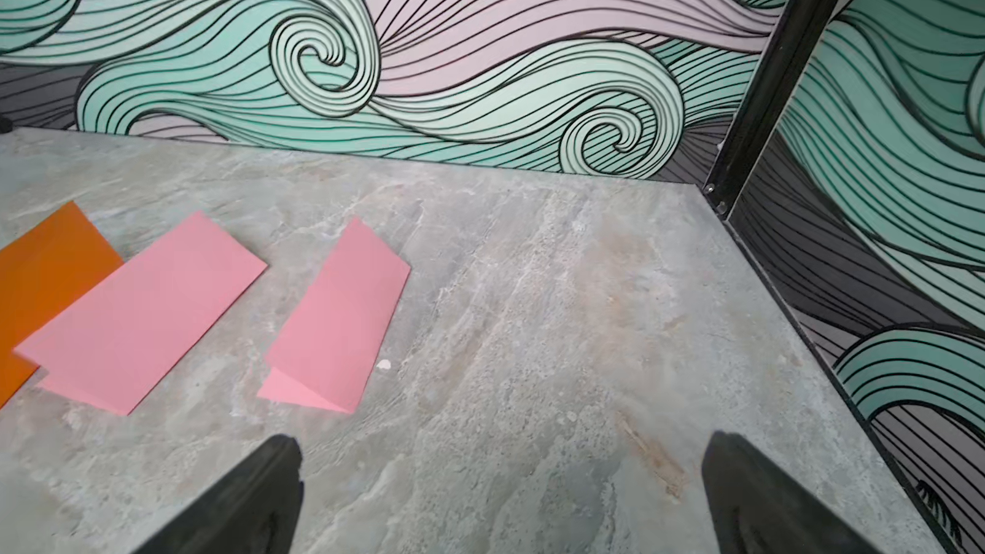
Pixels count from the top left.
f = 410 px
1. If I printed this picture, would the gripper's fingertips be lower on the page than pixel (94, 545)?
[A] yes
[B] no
[B]
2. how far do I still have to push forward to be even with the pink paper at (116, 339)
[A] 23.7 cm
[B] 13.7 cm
[B]
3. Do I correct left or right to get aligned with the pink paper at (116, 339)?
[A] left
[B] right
[A]
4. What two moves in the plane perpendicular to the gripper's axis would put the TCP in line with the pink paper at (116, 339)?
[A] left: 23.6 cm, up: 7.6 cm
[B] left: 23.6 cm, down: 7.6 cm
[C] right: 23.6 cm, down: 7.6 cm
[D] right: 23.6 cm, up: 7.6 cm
[B]
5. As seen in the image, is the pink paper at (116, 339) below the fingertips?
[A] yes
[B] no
[B]
